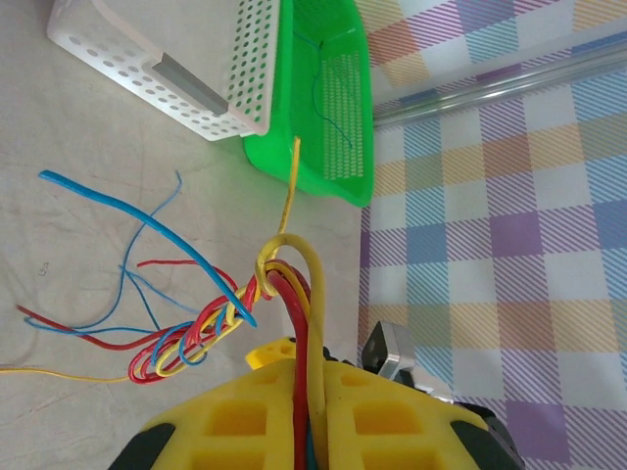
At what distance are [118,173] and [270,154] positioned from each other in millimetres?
184

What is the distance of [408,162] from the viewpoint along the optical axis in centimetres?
92.8

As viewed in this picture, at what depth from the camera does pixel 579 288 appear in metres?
0.677

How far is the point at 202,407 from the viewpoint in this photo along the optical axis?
6.8 centimetres

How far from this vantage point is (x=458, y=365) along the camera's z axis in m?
0.739

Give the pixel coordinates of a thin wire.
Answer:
[313, 88]

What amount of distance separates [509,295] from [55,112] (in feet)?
2.485

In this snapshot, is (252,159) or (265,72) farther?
(252,159)

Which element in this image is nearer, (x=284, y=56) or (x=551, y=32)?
(x=284, y=56)

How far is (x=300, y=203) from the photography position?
63.4 cm

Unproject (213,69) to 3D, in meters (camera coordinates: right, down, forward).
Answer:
(-0.118, -0.209, 0.478)

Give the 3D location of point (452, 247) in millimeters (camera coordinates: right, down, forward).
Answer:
(305, 23, 814)

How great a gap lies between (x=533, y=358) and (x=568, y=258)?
0.195 meters

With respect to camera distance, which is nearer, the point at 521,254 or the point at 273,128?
the point at 273,128

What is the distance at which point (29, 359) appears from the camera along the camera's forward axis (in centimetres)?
28.2

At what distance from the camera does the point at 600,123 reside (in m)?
0.736

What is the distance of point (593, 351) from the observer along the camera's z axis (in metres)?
0.641

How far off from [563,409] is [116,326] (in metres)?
0.703
